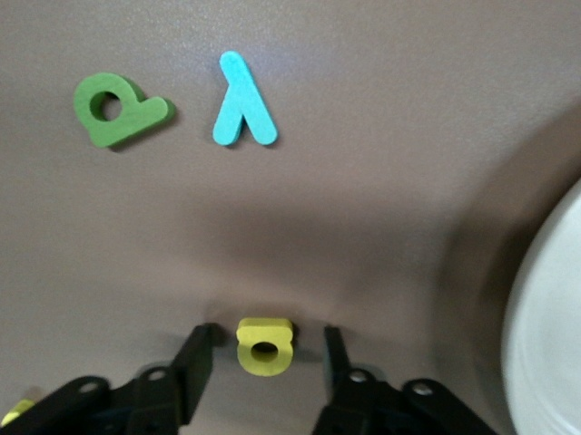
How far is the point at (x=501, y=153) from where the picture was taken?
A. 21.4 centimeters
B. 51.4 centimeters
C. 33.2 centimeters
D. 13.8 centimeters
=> D
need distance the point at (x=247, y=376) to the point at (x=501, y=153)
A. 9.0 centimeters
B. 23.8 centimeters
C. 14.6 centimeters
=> C
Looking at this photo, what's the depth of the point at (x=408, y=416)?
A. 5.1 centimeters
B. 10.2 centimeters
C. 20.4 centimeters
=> B
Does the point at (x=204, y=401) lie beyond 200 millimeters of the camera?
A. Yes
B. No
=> B
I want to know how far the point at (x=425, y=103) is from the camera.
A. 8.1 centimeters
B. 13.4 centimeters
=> B
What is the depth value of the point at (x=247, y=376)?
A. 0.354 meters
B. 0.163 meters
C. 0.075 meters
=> B
